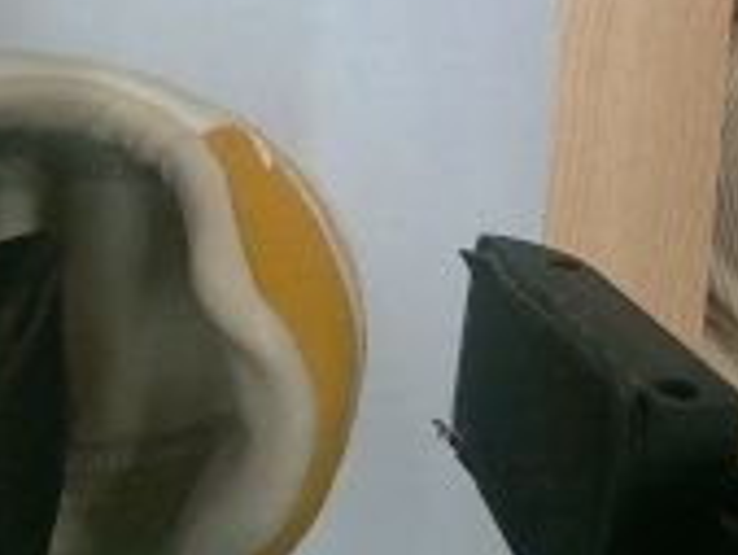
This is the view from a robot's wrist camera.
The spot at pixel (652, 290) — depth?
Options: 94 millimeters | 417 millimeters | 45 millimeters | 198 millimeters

198 millimeters

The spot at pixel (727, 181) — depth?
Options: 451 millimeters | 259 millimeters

259 millimeters

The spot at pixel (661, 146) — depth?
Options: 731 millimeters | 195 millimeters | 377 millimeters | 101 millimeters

195 millimeters

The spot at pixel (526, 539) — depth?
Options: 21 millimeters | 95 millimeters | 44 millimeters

95 millimeters

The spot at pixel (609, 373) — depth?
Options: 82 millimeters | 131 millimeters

82 millimeters

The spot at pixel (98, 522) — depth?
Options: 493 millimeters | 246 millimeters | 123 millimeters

123 millimeters

